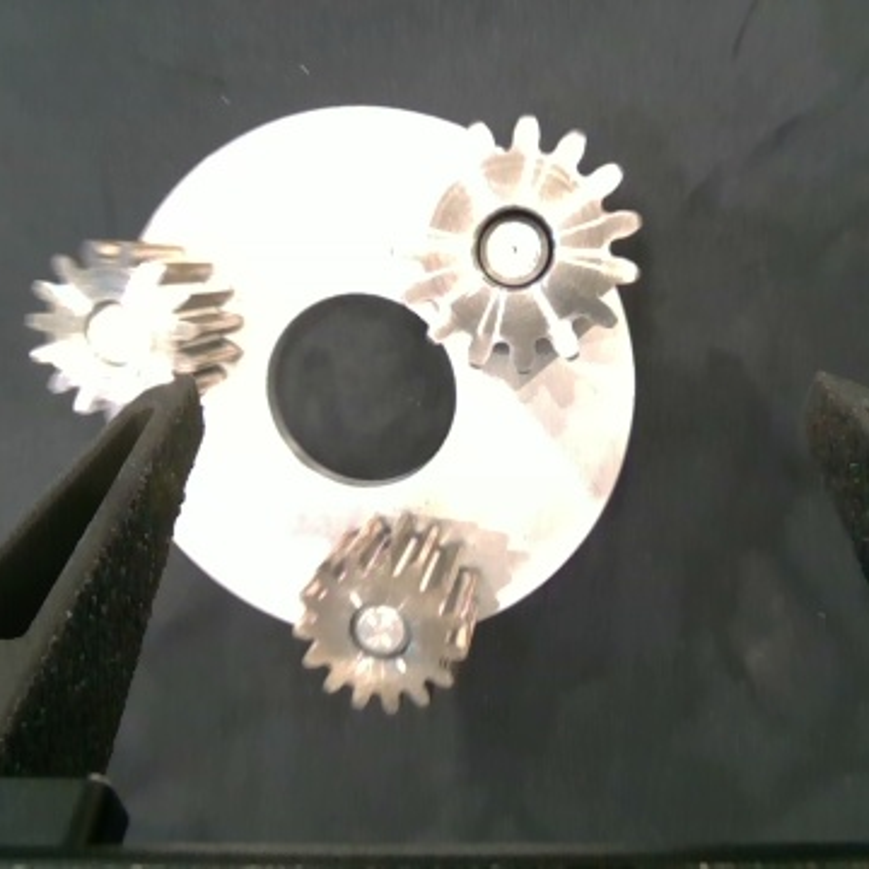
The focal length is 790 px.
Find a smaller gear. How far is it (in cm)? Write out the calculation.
Location: (138, 327)
Endpoints: (43, 343), (230, 294)
Size in the image = √((230 − 43)² + (343 − 294)²) = 193 px
Physical size ≈ 4.6 cm
Depth = focal length × physical size / size in the image = 790 × 4.6 / 193 = 18.8 cm
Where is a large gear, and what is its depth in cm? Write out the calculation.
Location: (520, 261)
Endpoints: (482, 366), (582, 136)
Size in the image = √((582 − 482)² + (366 − 136)²) = 251 px
Physical size ≈ 5.0 cm
Depth = focal length × physical size / size in the image = 790 × 5.0 / 251 = 15.7 cm
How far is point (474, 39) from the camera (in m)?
0.188
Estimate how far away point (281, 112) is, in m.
0.199
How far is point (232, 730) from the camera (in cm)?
24.1
